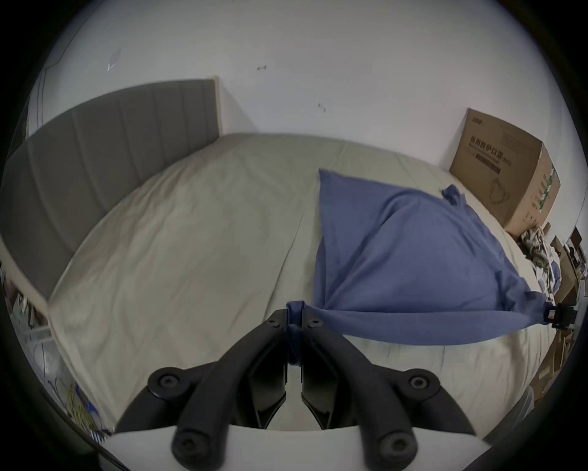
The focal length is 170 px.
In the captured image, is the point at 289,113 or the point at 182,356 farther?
the point at 289,113

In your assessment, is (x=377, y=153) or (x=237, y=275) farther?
(x=377, y=153)

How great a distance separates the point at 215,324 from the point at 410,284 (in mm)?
248

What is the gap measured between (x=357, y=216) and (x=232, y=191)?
267 millimetres

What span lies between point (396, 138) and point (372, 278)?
0.97m

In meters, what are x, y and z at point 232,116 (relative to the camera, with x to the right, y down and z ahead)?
(-0.363, -0.699, 0.823)

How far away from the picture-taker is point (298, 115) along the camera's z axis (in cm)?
79.6

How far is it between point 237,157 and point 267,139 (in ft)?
0.90

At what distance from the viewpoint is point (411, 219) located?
0.906ft

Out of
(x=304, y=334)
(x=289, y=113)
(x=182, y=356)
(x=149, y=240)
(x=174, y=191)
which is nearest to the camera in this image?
(x=304, y=334)

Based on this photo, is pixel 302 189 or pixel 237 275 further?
pixel 302 189

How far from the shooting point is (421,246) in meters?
0.24

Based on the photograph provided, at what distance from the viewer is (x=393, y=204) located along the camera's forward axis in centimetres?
30.5

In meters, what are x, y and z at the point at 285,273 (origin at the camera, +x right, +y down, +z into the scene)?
(-0.011, 0.048, 0.221)

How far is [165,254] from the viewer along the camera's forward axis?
22.5 cm

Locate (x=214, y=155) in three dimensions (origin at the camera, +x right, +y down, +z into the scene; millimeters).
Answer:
(-299, -299, 559)

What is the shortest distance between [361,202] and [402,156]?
739 mm

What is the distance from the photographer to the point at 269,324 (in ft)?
0.28

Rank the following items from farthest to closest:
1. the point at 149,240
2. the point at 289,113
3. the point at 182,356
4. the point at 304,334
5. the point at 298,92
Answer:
the point at 289,113
the point at 298,92
the point at 149,240
the point at 182,356
the point at 304,334

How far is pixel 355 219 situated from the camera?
0.938 feet

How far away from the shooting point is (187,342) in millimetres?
143

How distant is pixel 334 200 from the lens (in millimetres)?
331

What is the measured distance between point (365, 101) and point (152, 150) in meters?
0.99
